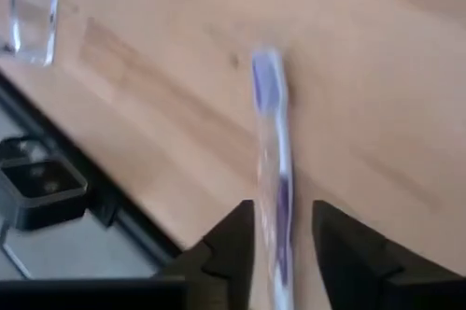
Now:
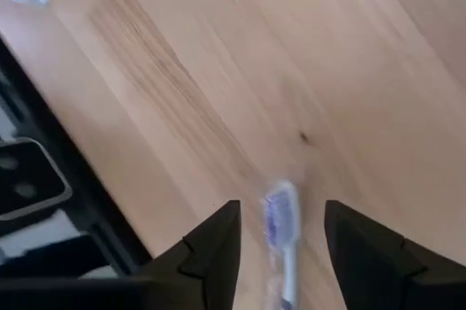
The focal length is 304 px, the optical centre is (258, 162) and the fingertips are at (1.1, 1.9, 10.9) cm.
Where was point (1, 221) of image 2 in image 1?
[33, 205]
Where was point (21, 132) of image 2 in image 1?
[50, 157]
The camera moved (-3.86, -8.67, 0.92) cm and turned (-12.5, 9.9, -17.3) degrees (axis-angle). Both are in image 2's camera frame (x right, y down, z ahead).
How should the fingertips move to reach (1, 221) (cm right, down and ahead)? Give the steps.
Match in image 1: (33, 205)
Lens distortion: small
Without the rotation = (33, 205) rotated by (12.5, -9.9, 17.3) degrees = (-59, 50)
Disparity in y = 50 - 221 = -171 px
Pixels from centre = 50 - 162 = -112 px
Depth = (focal length × move down - pixels from centre × move ahead) / disparity = (304 × (-8.67) - (-112) × 0.92) / (-171) = (-2635.68 - (-103.04)) / (-171) = -2532.64 / (-171) = 14.8 cm
Right of the camera = (x - centre x) × depth / focal length = (1 - 258) × 14.8 / 304 = -12.5 cm
Down from the camera = (y - centre y) × depth / focal length = (221 - 162) × 14.8 / 304 = 2.9 cm
Offset = (right, down, depth) - fingertips = (-12.5, 2.9, 14.8) - (1.1, 1.9, 10.9) = (-13.6, 1.0, 3.9) cm
Would the fingertips close on that exact spot? no
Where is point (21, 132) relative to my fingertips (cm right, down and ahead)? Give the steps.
Match in image 1: (50, 157)
Lens distortion: small
Without the rotation = (50, 157) rotated by (12.5, -9.9, 17.3) degrees = (-28, -1)
Disparity in y = -1 - 132 = -133 px
Pixels from centre = -1 - 162 = -163 px
Depth = (focal length × move down - pixels from centre × move ahead) / disparity = (304 × (-8.67) - (-163) × 0.92) / (-133) = (-2635.68 - (-149.96)) / (-133) = -2485.72 / (-133) = 18.7 cm
Right of the camera ≈ -14.8 cm
Down from the camera ≈ -1.9 cm
Offset = (right, down, depth) - fingertips = (-14.8, -1.9, 18.7) - (1.1, 1.9, 10.9) = (-15.9, -3.8, 7.8) cm
Would the fingertips close on that exact spot? no
